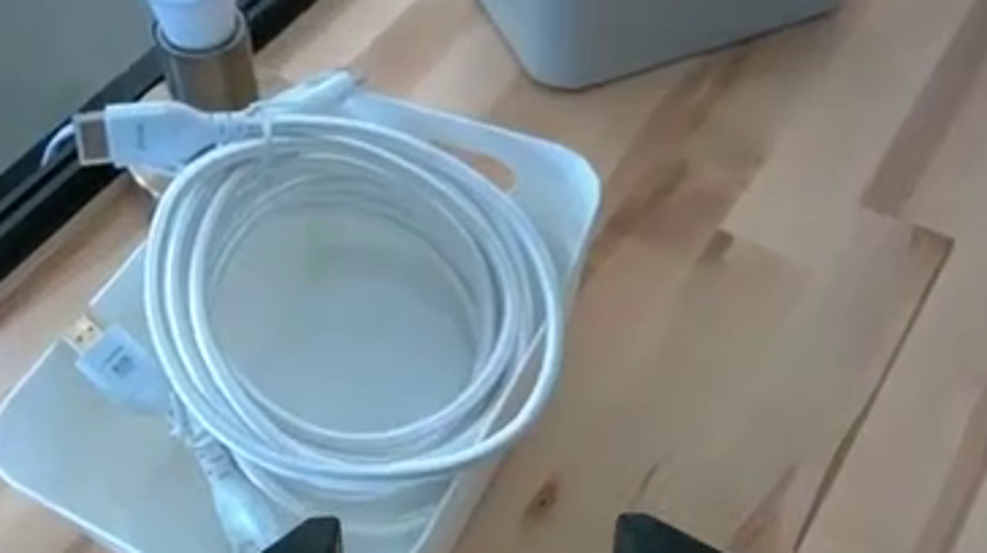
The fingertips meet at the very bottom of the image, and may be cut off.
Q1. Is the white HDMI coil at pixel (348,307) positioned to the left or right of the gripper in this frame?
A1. Left

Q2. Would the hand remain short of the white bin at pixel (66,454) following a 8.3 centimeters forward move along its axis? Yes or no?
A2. Yes

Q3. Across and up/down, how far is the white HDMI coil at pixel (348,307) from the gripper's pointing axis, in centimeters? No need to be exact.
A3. Left by 3 centimeters, then down by 4 centimeters

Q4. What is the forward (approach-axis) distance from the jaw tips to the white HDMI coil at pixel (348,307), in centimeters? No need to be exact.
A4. 27 centimeters

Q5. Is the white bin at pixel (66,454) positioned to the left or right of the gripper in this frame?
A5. Left

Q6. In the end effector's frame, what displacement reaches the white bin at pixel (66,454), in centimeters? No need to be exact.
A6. Left by 12 centimeters, then down by 6 centimeters, then forward by 16 centimeters

